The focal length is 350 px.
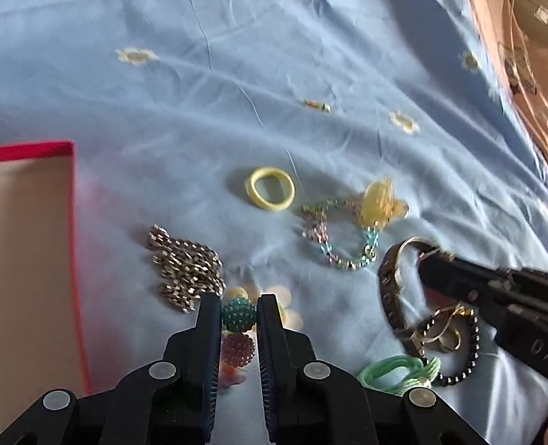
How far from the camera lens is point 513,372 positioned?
0.219 m

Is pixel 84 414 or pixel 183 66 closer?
pixel 84 414

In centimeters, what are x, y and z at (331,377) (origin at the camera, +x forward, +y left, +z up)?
(7.8, -1.5, -3.7)

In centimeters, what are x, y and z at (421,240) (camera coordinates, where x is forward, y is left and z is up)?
(28.0, -12.8, -1.6)

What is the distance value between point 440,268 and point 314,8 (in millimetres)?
457

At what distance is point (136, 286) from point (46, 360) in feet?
0.234

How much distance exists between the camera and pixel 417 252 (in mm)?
273

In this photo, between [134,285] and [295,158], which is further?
[295,158]

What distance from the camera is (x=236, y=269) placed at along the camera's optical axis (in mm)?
222

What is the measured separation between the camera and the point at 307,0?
0.457 meters

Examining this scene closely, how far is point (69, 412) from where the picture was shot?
0.059 m

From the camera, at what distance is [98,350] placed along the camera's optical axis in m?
0.162

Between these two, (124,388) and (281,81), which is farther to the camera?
(281,81)

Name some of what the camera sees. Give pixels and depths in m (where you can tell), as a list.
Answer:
- multicoloured bead bracelet (237,348)
- silver chain (185,266)
- black bead bracelet (465,353)
- green hair tie (394,372)
- yellow clip (376,203): 0.261 m
- yellow ring (269,188)

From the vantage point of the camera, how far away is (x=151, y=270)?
0.670 feet

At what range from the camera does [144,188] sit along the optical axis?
0.239 meters

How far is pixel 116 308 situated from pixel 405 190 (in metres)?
0.269
